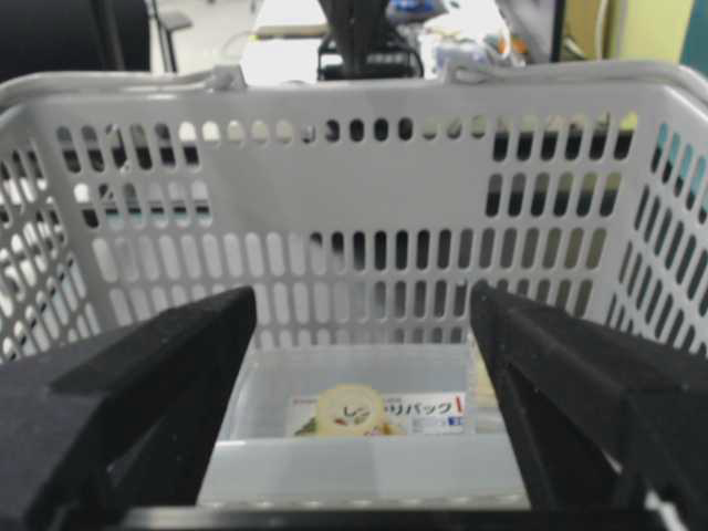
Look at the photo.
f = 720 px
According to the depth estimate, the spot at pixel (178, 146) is 41.1 centimetres from the camera.
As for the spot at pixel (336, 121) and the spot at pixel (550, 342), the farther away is the spot at pixel (336, 121).
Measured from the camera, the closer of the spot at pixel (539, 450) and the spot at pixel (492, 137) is the spot at pixel (539, 450).
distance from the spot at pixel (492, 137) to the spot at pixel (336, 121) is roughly 8.9 centimetres
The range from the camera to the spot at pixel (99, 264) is 44.5 centimetres.
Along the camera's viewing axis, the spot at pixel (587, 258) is 44.9 centimetres out.
